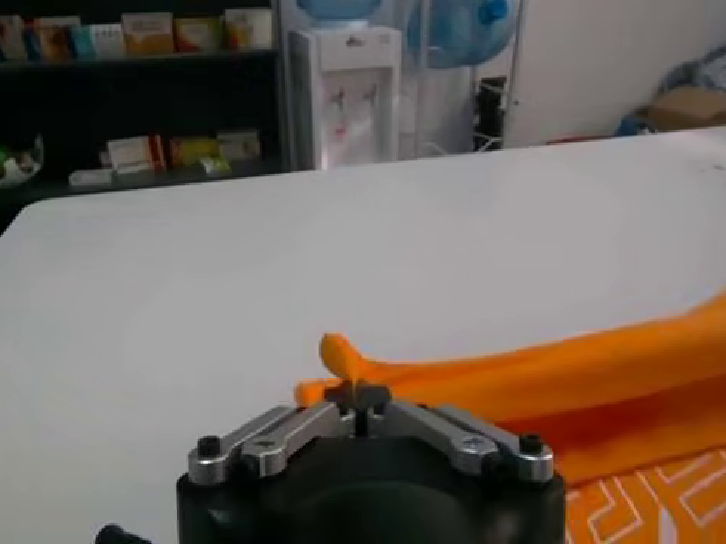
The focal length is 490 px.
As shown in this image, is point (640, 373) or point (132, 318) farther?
point (132, 318)

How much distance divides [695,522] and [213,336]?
297 mm

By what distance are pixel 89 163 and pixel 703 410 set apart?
1.86 meters

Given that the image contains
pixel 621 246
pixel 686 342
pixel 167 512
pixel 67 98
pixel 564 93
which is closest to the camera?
pixel 167 512

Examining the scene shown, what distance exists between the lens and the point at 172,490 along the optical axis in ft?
0.80

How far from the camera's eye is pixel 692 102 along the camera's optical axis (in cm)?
209.9

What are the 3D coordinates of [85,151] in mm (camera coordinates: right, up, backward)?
(-978, 424, -1646)

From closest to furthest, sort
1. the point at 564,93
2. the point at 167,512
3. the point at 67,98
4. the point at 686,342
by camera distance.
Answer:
the point at 167,512
the point at 686,342
the point at 67,98
the point at 564,93

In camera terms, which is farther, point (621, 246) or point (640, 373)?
point (621, 246)

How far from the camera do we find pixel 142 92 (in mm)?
1614

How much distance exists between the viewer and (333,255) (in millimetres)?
457

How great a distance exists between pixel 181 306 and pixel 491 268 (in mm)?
266

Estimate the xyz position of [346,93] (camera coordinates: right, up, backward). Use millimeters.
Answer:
(-53, 547, -1508)

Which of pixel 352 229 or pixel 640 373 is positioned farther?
pixel 352 229

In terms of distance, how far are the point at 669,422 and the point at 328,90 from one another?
137.8 centimetres

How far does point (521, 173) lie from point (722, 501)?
457 millimetres

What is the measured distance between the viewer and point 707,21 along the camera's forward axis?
7.196 ft

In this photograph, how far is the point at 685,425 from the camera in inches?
11.15

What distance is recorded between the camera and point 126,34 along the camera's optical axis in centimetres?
146.1

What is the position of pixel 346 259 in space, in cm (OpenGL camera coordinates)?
(-1.6, 1.1, -44.8)

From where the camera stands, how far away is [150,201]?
56.7cm

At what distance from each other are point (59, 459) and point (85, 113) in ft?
5.49

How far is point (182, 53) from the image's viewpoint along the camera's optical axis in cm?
145.7
